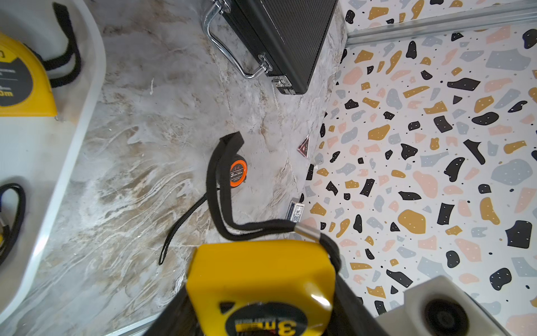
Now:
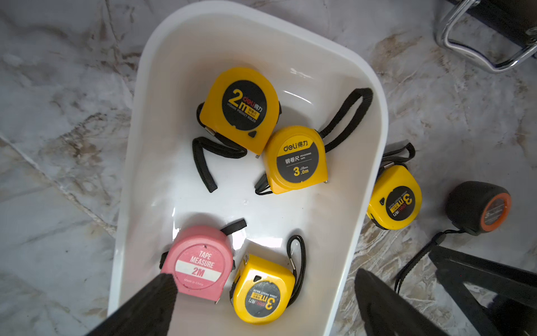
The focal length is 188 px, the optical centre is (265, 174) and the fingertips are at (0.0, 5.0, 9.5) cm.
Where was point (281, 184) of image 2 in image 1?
out of view
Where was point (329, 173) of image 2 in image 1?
[60, 108]
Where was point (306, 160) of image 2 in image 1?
[5, 78]
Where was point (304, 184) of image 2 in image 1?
[8, 110]
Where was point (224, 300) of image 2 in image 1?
out of view
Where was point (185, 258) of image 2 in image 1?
out of view
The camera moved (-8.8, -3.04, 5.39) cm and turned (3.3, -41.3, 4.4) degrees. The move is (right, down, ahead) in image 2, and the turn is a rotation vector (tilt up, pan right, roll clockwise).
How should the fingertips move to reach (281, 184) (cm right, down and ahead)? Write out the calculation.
In image 1: out of view, so can't triangulate
Depth by eye ≈ 16.8 cm
Right of the camera = (x − centre x) × depth ÷ focal length = (281 − 265) × 16.8 ÷ 188 = 1.4 cm
Down from the camera = (y − centre y) × depth ÷ focal length = (184 − 174) × 16.8 ÷ 188 = 0.9 cm
Offset = (right, down, depth) − fingertips = (1.4, 0.9, 16.8) − (0.0, 5.0, 9.5) = (1.4, -4.1, 7.3) cm
Between the fingers? no
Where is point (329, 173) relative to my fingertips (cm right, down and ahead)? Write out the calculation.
In image 1: (60, 108)
Lens distortion: small
Without the rotation = (60, 108) rotated by (-3.3, 41.3, -4.4) degrees = (243, 146)
Shift in x = 243 − 329 = -86 px
Pixels from centre = 243 − 265 = -22 px
Depth = (focal length × move right − pixels from centre × move ahead) ÷ shift = (188 × (-8.8) − (-22) × 5.39) ÷ (-86) = (-1654.4 − (-118.58)) ÷ (-86) = -1535.82 ÷ (-86) = 17.9 cm
Right of the camera = (x − centre x) × depth ÷ focal length = (329 − 265) × 17.9 ÷ 188 = 6.1 cm
Down from the camera = (y − centre y) × depth ÷ focal length = (173 − 174) × 17.9 ÷ 188 = -0.1 cm
Offset = (right, down, depth) − fingertips = (6.1, -0.1, 17.9) − (0.0, 5.0, 9.5) = (6.1, -5.1, 8.4) cm
Between the fingers? no
